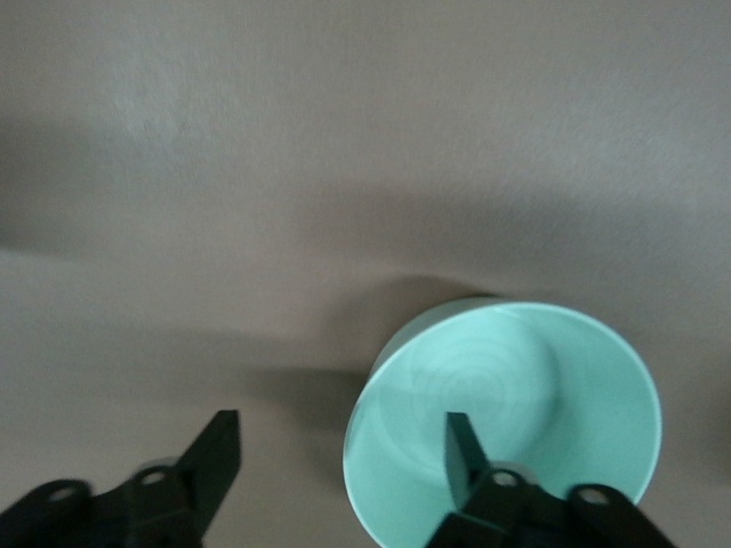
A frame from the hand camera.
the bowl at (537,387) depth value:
195 mm
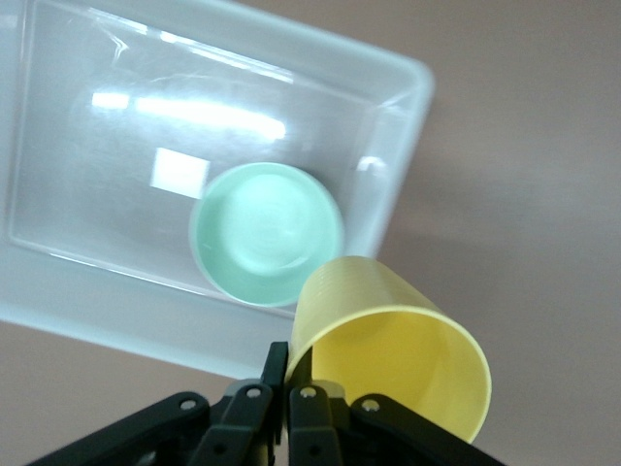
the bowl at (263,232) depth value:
339 mm
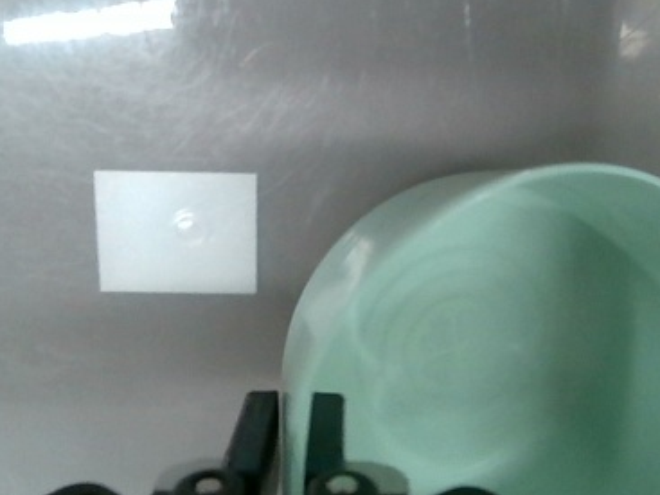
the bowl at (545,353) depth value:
198 mm
